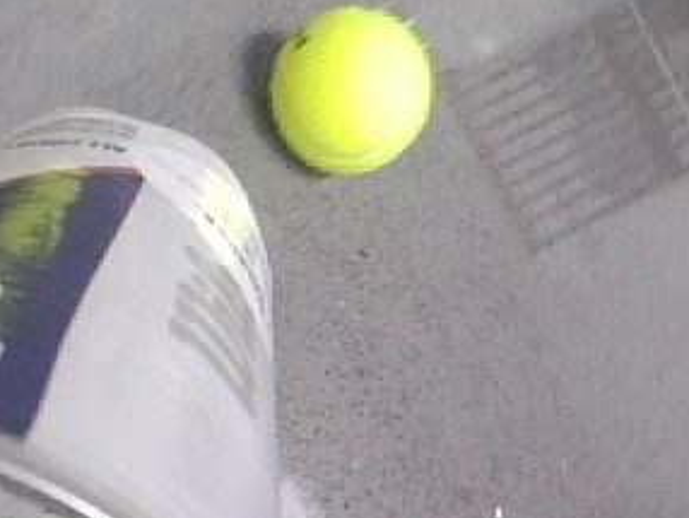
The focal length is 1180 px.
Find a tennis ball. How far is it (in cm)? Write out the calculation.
Position in the image: (350, 90)
Opposite edges: (351, 8), (351, 172)
Span in pixels = 172 - 8 = 164 px
Physical span: about 6.3 cm
Depth = focal length * physical span / span in pixels = 1180 * 6.3 / 164 = 45.3 cm
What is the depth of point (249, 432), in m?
0.127
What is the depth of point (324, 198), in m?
0.495
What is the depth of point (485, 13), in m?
0.678
